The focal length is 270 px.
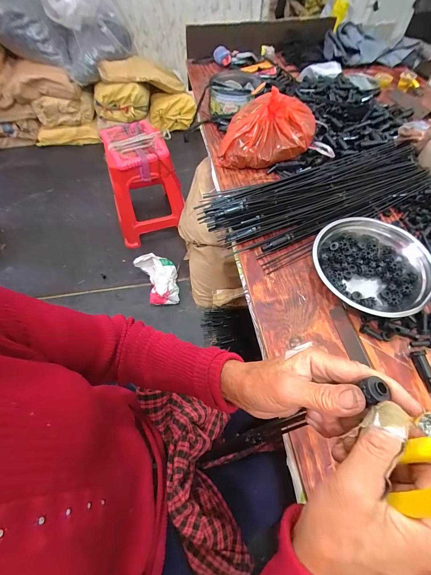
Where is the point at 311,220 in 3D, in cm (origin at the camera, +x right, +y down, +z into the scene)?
(22.1, -15.3, 61.3)

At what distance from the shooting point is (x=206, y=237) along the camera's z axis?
1098mm

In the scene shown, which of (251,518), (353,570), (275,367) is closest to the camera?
(353,570)

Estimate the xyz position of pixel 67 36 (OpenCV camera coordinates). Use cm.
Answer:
(-94.5, -160.2, 170.0)

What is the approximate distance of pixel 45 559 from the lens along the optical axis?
183 millimetres

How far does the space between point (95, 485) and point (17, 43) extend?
2.541 metres

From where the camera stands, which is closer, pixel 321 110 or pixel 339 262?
pixel 339 262

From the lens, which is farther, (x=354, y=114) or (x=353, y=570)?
(x=354, y=114)

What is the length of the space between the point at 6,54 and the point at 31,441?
100.51 inches

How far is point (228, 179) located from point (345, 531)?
0.740m

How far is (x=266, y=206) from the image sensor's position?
62.3 centimetres

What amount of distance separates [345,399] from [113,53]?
249.7cm

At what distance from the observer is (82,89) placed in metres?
1.868

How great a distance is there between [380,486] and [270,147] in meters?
0.741

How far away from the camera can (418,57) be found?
1172 mm

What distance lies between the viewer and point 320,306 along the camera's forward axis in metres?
0.525

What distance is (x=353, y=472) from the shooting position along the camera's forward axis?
0.562 feet

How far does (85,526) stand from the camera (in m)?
0.229

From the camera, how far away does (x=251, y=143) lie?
0.737m

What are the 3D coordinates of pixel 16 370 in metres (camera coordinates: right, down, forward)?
(-0.157, 0.065, 0.211)

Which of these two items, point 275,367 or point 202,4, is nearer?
point 275,367

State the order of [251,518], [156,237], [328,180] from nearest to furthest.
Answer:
[251,518] → [328,180] → [156,237]

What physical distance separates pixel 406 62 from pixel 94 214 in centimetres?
178.1
